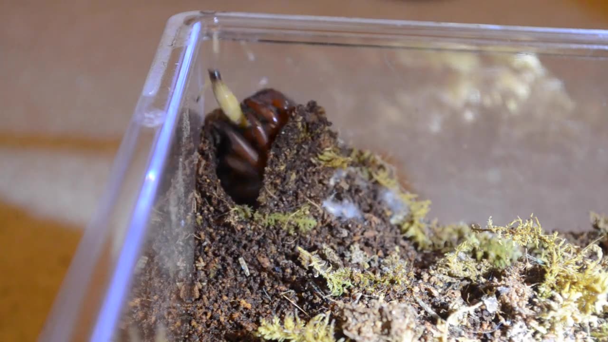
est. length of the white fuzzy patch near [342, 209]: 0.011 m
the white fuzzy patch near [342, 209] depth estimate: 0.160 m
